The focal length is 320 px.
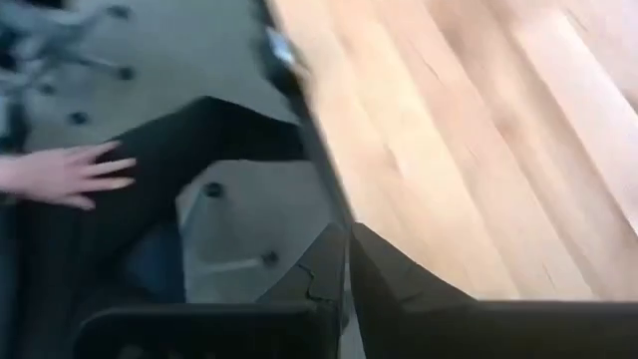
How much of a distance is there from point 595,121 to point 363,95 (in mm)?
195

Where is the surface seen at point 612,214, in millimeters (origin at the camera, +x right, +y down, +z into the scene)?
(227, 25, 244)

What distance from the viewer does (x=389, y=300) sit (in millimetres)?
64

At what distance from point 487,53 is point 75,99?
2099 millimetres

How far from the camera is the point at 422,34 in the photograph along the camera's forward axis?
0.318 m

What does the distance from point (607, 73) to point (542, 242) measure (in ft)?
0.486

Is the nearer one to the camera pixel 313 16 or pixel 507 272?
pixel 507 272

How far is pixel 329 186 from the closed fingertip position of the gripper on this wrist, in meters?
0.214

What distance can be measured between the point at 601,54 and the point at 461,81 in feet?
0.352

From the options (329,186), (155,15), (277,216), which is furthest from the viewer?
(155,15)

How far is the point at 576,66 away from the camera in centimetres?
26.9

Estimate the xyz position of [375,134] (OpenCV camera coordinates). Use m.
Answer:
(0.058, -0.047, 0.318)

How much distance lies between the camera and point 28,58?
4.487ft

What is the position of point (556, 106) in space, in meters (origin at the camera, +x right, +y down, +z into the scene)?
(0.202, -0.064, 0.269)

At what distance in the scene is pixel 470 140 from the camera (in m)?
0.287

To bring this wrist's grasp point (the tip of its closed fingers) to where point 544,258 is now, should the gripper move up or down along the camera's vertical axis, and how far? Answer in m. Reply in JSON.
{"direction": "down", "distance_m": 0.042}

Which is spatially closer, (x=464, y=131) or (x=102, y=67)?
(x=464, y=131)

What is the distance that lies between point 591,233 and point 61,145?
7.191ft

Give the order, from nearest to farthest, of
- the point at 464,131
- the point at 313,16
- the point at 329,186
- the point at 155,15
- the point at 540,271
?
the point at 540,271 < the point at 464,131 < the point at 329,186 < the point at 313,16 < the point at 155,15

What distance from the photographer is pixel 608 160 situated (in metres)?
0.251

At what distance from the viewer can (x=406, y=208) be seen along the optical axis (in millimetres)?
296

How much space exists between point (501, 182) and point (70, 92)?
7.201ft

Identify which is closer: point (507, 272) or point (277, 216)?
point (507, 272)

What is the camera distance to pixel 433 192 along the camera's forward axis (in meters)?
0.290

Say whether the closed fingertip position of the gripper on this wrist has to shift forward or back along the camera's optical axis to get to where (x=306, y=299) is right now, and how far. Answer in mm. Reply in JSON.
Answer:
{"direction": "back", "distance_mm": 50}

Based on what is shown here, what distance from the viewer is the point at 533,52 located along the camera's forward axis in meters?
0.281

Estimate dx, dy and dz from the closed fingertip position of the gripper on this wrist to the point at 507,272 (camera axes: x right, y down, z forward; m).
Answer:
(0.146, 0.055, 0.152)
